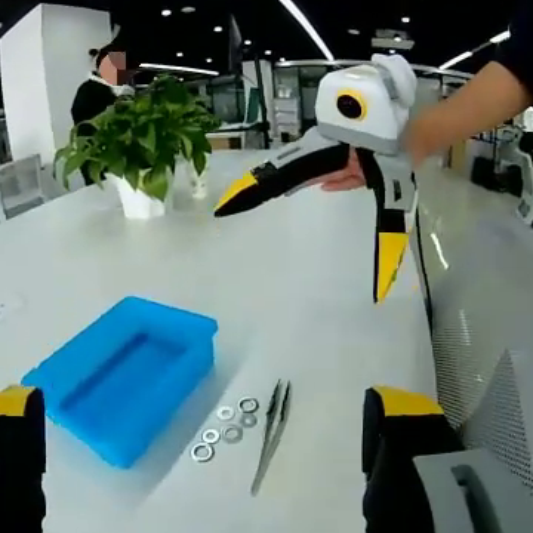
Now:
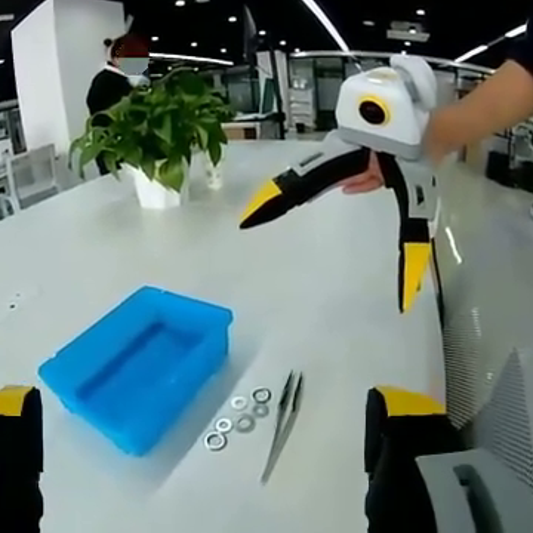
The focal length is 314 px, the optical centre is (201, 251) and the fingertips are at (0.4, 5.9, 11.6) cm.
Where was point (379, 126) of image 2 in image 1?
[356, 120]
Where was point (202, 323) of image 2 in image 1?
[186, 333]
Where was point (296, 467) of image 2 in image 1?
[287, 476]
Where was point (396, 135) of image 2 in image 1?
[373, 130]
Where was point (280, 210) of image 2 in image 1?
[256, 201]
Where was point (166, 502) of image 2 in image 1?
[156, 512]
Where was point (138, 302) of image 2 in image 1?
[122, 312]
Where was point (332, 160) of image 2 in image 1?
[310, 154]
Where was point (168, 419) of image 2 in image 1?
[154, 431]
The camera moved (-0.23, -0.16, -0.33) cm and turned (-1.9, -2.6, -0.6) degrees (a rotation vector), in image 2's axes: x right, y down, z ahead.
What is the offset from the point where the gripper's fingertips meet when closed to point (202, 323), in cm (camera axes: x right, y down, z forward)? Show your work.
Same point in image 1: (186, 333)
Lens distortion: small
Without the rotation = (186, 333) rotated by (1.9, 2.6, 0.6) degrees = (200, 322)
Parallax in x = 200 − 202 = -2 px, too small to triangulate
Depth ≈ 33.1 cm
Right of the camera ≈ 0.0 cm
Down from the camera ≈ 7.8 cm
From the fingertips = (right, down, depth) − fingertips = (0.0, 7.8, 33.1) − (0.4, 5.9, 11.6) = (-0.4, 1.9, 21.5) cm
Would closing now pinch that exact spot? no
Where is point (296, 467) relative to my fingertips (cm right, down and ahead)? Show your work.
Same point in image 1: (287, 476)
Lens distortion: too large to triangulate
Depth ≈ 19.5 cm
Right of the camera ≈ 7.5 cm
Down from the camera ≈ 17.0 cm
From the fingertips = (right, down, depth) − fingertips = (7.5, 17.0, 19.5) − (0.4, 5.9, 11.6) = (7.1, 11.1, 7.9) cm
Would closing now pinch that exact spot? no
